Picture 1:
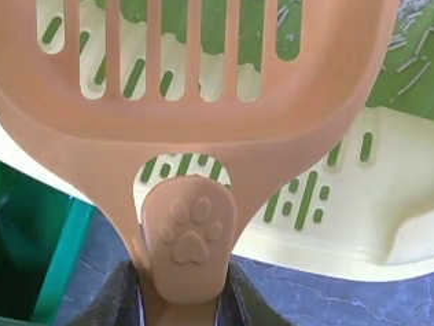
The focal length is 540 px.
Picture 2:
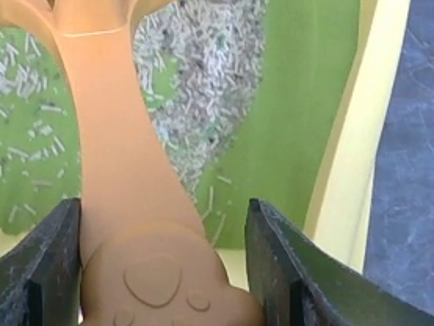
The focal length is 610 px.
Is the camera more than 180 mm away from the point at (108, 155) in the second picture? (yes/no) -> no
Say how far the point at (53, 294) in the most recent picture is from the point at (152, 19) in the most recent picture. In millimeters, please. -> 251 mm
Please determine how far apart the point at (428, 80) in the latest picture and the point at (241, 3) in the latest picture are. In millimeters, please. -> 133 mm
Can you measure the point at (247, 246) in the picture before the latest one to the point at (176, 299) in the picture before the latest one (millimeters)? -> 104 mm
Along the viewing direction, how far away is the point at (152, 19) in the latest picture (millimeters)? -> 336 mm
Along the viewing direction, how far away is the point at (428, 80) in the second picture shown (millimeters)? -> 398 mm
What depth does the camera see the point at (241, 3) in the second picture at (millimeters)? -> 356 mm
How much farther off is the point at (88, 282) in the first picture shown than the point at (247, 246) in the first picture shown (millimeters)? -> 104 mm
